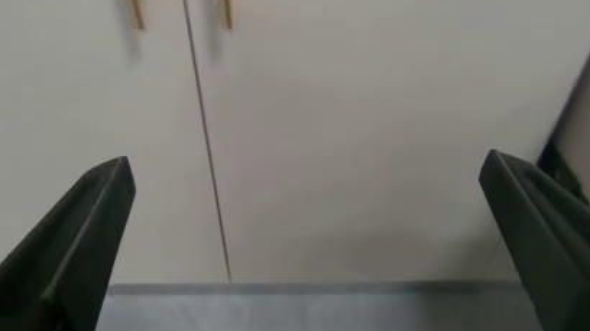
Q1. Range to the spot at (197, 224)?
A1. Somewhere near 617 mm.

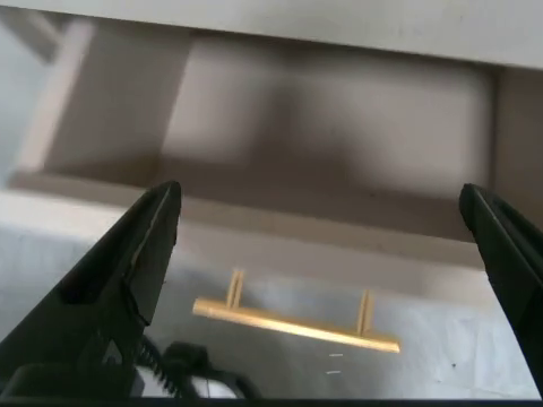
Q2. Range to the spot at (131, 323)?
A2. Somewhere near 89 mm.

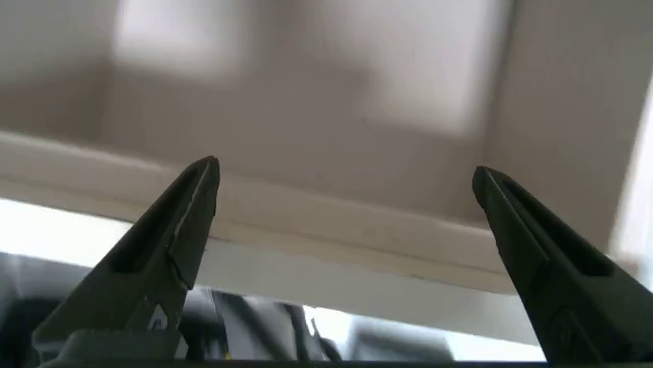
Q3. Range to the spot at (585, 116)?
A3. Somewhere near 175 mm.

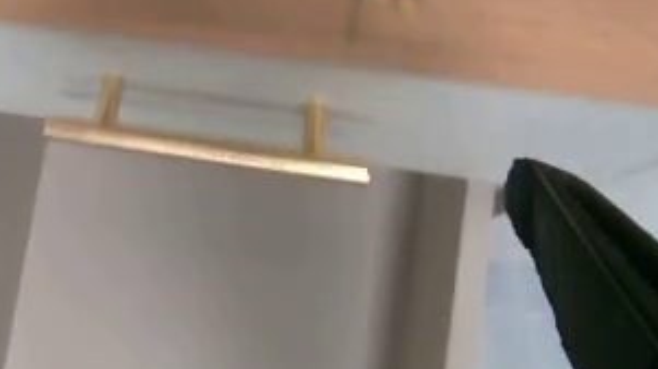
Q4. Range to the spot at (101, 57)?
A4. Somewhere near 245 mm.

